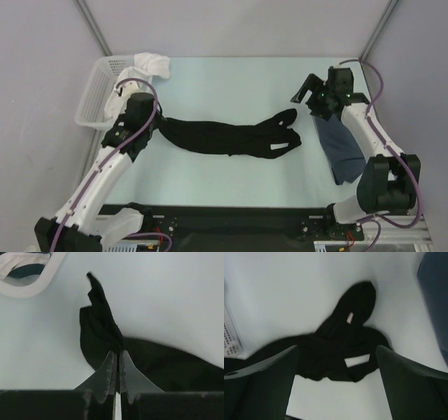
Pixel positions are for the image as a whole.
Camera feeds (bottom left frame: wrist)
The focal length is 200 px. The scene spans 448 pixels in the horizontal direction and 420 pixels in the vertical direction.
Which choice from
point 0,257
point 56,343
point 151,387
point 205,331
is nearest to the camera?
point 151,387

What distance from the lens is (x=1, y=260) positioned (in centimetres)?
28.7

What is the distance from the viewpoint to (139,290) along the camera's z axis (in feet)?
1.314

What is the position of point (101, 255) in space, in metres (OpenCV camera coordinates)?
(-0.020, -0.156, 0.394)

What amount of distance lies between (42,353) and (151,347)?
0.193 meters

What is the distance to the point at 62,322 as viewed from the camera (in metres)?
0.358

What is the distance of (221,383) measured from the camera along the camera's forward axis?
0.412m

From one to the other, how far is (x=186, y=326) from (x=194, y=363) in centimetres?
7.7

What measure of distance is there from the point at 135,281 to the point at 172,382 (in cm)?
20.7

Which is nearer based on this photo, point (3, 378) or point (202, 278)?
point (3, 378)

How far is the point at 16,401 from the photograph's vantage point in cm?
3.5

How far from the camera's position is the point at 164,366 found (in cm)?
38.0

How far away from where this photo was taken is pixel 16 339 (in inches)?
13.35

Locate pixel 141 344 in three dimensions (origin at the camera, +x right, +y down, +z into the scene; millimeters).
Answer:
(54, 15, 379)

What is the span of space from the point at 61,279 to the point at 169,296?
8.45 inches

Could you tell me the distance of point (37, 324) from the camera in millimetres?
349

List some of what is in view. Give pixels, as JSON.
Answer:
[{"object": "cloth", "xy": [103, 324]}]

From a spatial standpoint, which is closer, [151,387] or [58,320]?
[151,387]
